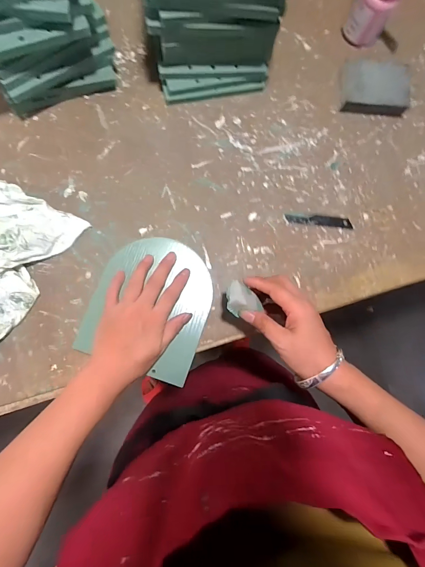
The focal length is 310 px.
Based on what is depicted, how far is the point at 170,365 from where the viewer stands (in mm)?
392

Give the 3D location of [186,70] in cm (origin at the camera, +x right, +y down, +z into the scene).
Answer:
(-3.6, -29.0, 42.0)

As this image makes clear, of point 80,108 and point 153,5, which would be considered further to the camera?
point 80,108

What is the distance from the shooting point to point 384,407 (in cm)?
30.9

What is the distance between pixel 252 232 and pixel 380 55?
376mm

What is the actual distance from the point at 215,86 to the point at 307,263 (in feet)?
0.934

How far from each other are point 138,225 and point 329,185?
0.283 metres

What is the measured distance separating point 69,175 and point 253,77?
0.294 m

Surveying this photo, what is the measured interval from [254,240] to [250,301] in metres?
0.109

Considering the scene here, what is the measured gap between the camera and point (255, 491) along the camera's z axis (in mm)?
164

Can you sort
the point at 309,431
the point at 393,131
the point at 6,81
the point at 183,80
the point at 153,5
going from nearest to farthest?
the point at 309,431 < the point at 153,5 < the point at 6,81 < the point at 183,80 < the point at 393,131

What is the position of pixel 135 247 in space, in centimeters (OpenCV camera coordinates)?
(-10.3, -4.8, 41.3)

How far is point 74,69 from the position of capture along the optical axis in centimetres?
40.1

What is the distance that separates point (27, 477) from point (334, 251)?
1.414ft

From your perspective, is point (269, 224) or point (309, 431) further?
point (269, 224)

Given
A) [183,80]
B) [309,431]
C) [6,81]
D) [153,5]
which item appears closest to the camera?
[309,431]

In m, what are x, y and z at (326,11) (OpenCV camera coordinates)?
(0.182, -0.434, 0.492)

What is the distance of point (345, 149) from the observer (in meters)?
0.465

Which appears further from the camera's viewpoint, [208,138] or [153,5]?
[208,138]

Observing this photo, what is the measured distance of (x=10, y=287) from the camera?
38.6 centimetres

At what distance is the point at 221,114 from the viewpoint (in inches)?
17.89

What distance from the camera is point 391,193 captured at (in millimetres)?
464

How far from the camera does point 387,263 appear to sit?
1.462 ft
